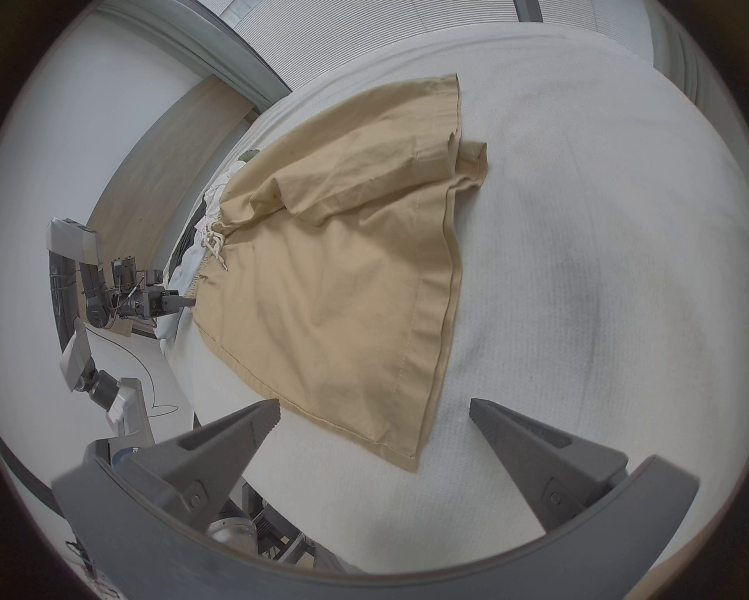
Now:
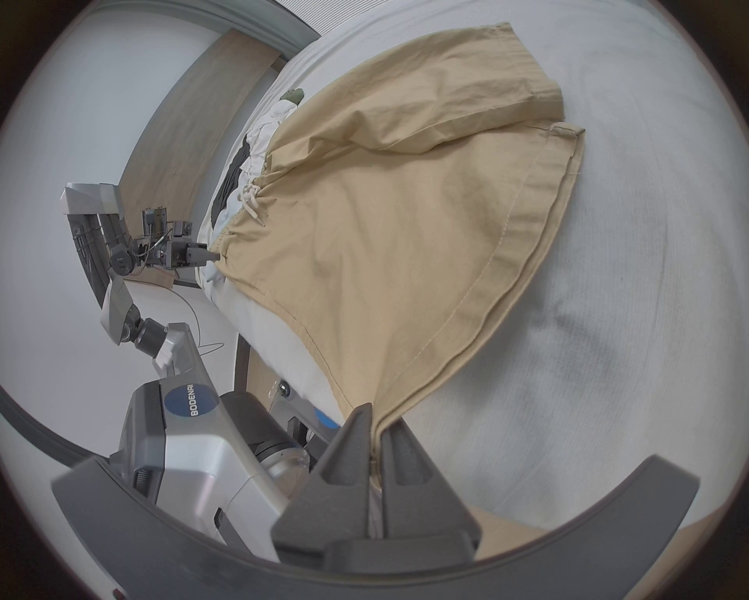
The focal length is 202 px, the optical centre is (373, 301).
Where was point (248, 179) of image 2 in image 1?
[201, 239]
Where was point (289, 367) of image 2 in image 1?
hidden
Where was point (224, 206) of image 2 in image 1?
[179, 262]
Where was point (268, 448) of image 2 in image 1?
[212, 516]
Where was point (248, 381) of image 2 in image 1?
hidden
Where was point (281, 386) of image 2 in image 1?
hidden
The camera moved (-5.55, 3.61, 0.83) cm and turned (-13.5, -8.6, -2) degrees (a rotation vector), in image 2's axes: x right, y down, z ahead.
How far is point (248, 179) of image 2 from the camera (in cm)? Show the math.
Same point in image 1: (201, 239)
Lens distortion: too large to triangulate
Depth ≈ 40.2 cm
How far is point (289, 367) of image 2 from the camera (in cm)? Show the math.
Same point in image 1: hidden, so can't triangulate
Depth ≈ 23.9 cm
